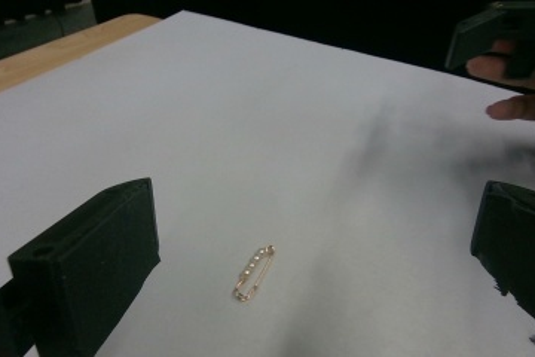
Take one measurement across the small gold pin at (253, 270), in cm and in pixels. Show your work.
True size ≈ 3.8 cm
Edges: (238, 300), (268, 245)
Size in the image = sqrt((268 - 238)^2 + (300 - 245)^2) = 63 px
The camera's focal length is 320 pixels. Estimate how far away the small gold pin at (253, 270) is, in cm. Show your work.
Distance = focal length * true size / size in the image = 320 * 3.8 / 63 = 19.3 cm
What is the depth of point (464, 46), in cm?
19.4
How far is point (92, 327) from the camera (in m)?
0.06
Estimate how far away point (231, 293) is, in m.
0.18
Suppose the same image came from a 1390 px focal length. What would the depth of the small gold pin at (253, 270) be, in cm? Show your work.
Distance = focal length * true size / size in the image = 1390 * 3.8 / 63 = 83.8 cm
